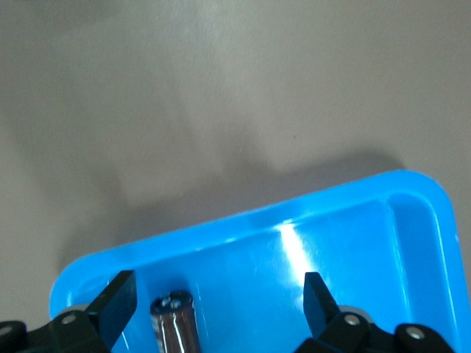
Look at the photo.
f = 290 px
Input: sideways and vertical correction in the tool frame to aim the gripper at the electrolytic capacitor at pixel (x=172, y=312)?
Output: It's 3.2cm left and 2.5cm down in the gripper's frame.
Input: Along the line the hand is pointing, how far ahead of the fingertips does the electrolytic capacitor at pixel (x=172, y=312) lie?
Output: Roughly 1.6cm ahead of the tips.
